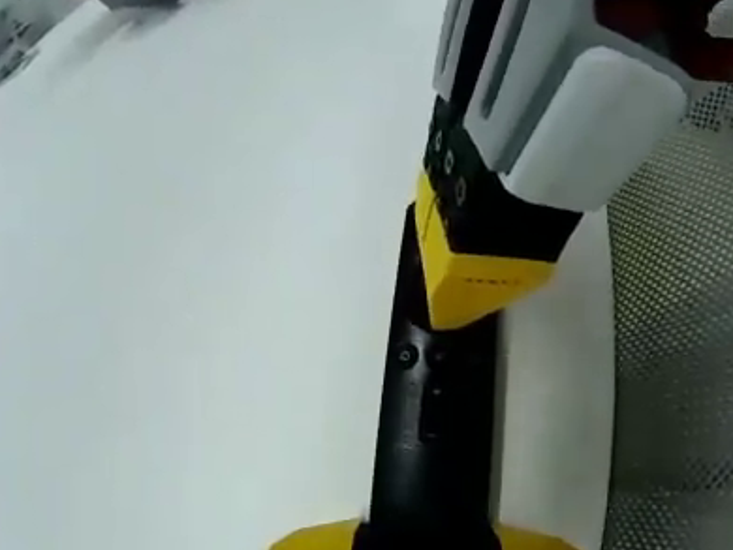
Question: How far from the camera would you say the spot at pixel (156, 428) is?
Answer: Estimated at 14.3 cm.

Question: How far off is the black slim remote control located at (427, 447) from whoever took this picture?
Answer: Roughly 12.2 cm.

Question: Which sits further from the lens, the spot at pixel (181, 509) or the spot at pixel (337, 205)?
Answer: The spot at pixel (337, 205) is further.

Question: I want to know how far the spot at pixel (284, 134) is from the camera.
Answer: Somewhere near 21.0 cm.

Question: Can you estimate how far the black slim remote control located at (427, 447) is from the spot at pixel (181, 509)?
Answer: About 10.3 cm, straight-line.

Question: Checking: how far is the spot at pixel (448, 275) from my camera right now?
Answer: About 9.0 cm from the camera.

